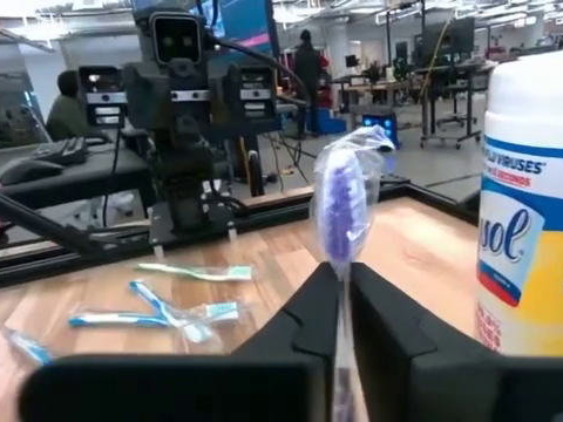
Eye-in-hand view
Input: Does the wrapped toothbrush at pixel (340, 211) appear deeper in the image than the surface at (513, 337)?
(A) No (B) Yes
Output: A
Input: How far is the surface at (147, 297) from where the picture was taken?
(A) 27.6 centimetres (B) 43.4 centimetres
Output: B
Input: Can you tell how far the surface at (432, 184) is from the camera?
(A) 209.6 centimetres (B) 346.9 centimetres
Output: B
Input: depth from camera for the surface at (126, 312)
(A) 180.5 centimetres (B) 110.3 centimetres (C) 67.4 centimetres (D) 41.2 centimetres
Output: D
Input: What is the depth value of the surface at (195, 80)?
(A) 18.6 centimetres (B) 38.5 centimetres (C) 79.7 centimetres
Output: B
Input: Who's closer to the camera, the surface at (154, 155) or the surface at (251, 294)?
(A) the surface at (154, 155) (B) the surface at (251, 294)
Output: B
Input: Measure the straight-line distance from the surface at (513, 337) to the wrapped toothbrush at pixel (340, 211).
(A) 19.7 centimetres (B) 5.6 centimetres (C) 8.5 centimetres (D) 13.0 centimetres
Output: D
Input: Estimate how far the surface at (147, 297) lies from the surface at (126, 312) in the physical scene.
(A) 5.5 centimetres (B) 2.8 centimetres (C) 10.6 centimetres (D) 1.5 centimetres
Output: B
